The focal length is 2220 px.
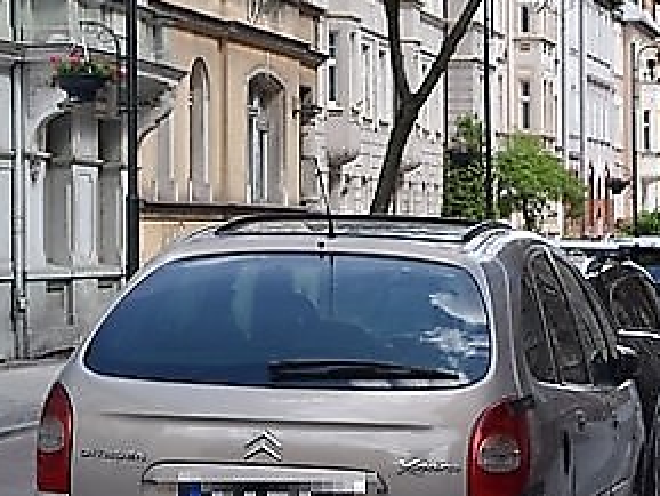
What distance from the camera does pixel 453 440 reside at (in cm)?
716

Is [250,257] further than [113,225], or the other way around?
[113,225]

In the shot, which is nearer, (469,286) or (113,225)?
(469,286)

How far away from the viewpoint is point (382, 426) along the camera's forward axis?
718 centimetres

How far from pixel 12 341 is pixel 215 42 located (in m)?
9.27

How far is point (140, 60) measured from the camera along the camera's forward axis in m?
30.1

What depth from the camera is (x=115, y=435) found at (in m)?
7.37

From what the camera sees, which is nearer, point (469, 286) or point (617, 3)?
point (469, 286)

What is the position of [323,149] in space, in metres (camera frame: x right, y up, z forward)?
(-0.14, 2.04, 46.17)

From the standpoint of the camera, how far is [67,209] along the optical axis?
2977cm

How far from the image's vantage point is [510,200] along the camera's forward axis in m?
63.9

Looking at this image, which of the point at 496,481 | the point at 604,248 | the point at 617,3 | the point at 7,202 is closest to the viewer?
the point at 496,481

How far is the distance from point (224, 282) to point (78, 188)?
2261 cm

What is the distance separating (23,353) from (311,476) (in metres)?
21.5

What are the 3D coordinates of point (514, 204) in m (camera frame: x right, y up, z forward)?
(5.38, 1.26, 64.34)

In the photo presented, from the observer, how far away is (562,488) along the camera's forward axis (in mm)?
7783

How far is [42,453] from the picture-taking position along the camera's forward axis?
24.8 ft

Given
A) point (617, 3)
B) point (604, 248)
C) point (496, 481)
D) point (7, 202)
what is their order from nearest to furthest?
point (496, 481), point (604, 248), point (7, 202), point (617, 3)

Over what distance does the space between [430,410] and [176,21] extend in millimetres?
26732

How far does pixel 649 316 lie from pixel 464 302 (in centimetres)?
754

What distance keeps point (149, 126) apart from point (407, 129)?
25.5 ft

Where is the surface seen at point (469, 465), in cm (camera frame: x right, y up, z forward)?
(45, -70, 714)

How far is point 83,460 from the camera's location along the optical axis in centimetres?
740
